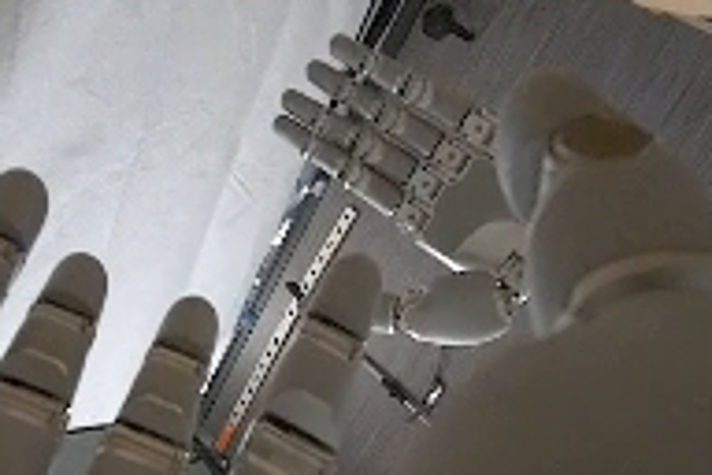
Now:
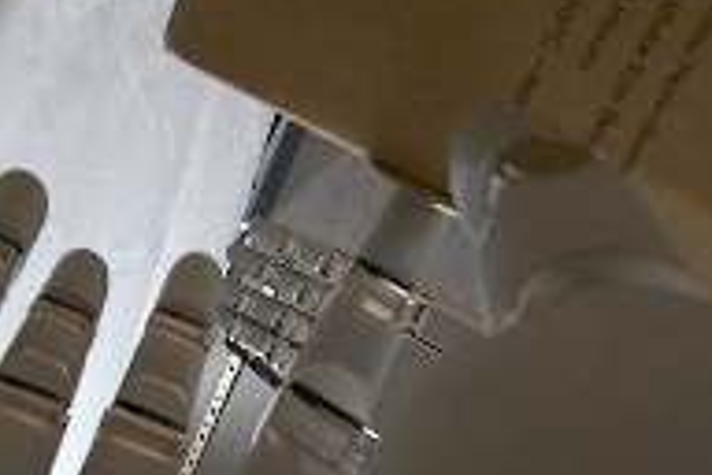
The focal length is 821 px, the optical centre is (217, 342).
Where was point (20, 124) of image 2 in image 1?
[110, 5]
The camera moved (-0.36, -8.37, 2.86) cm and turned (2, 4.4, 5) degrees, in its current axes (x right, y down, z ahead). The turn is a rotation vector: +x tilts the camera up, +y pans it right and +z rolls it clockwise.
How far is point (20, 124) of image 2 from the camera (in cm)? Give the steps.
Same point in image 1: (110, 5)
Lens distortion: small, but non-square pixels can throw off triangulation
Depth ≈ 89.1 cm
